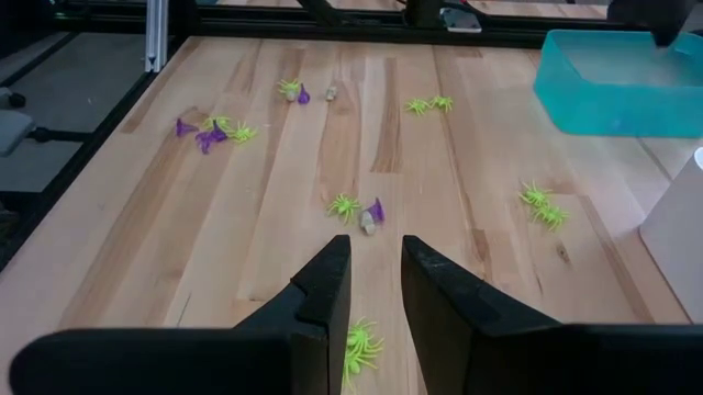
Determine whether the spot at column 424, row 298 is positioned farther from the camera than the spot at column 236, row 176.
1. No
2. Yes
1. No

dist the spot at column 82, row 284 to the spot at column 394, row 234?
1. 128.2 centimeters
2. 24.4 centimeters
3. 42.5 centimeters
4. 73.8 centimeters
2. 24.4 centimeters

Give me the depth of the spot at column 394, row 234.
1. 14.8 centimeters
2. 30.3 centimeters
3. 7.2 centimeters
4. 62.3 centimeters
2. 30.3 centimeters

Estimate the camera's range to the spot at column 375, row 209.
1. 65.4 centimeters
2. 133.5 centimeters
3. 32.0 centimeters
3. 32.0 centimeters

